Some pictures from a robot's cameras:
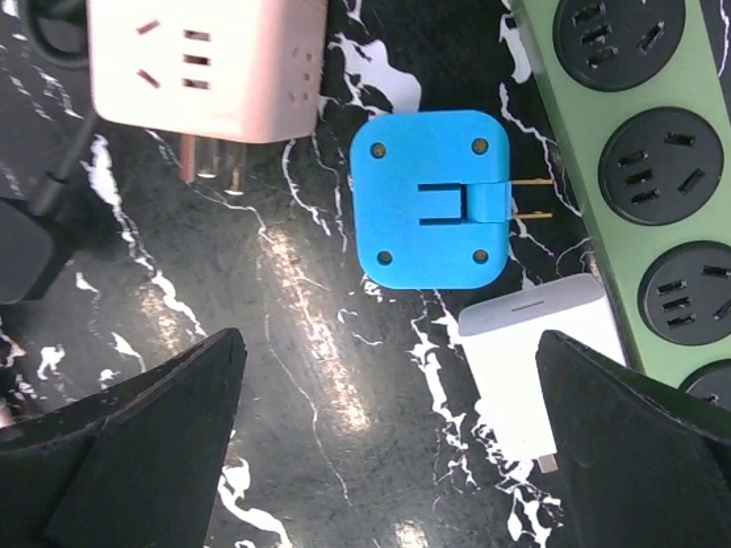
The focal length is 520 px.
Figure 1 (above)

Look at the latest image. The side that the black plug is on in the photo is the left.
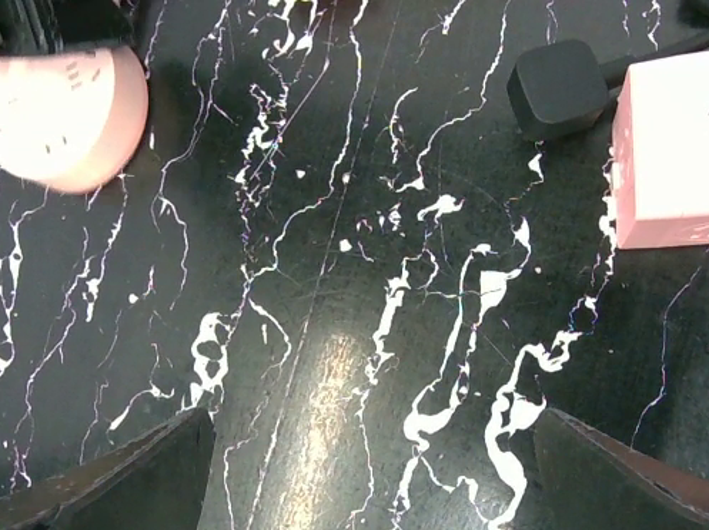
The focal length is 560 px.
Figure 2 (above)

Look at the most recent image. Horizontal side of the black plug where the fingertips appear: left
